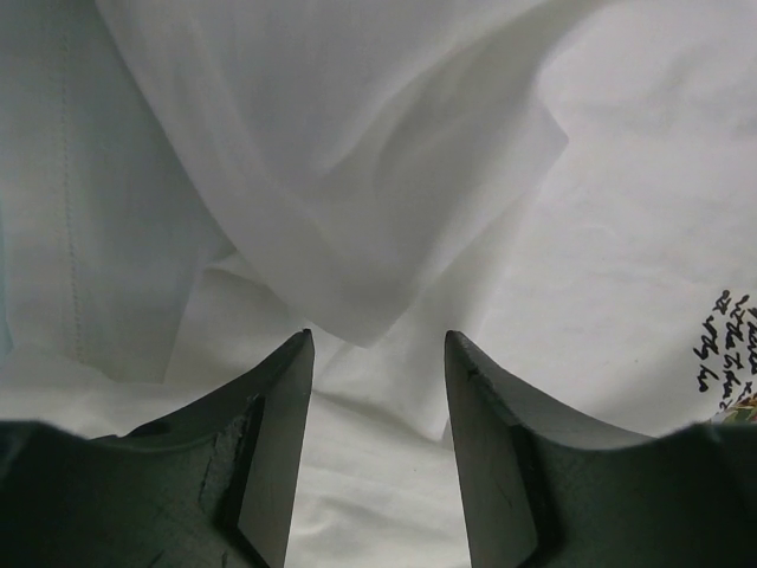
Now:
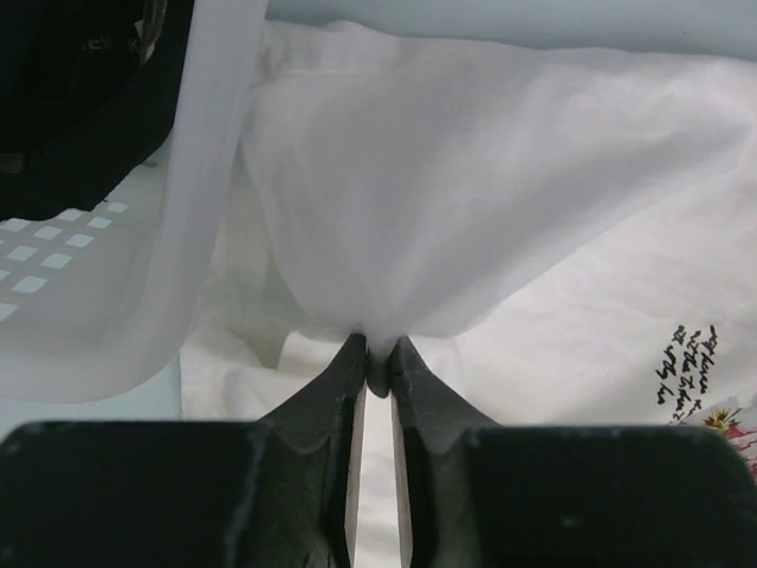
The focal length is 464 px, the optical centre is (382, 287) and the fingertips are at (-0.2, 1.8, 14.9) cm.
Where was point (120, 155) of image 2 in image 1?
out of view
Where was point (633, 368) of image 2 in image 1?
[667, 349]
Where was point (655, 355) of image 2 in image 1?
[693, 330]
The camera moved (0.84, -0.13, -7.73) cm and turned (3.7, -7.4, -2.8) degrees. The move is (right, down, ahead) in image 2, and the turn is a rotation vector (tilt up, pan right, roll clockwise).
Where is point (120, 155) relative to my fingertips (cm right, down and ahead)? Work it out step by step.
Match in image 1: out of view, so can't triangulate
Depth ≈ 13.6 cm
Right of the camera = (x − centre x) × depth ÷ focal length = (120 − 382) × 13.6 ÷ 464 = -7.7 cm
Down from the camera = (y − centre y) × depth ÷ focal length = (155 − 287) × 13.6 ÷ 464 = -3.9 cm
Offset = (right, down, depth) − fingertips = (-7.7, -3.9, 13.6) − (-0.2, 1.8, 14.9) = (-7.5, -5.7, -1.3) cm
Is that point where the fingertips would close? no
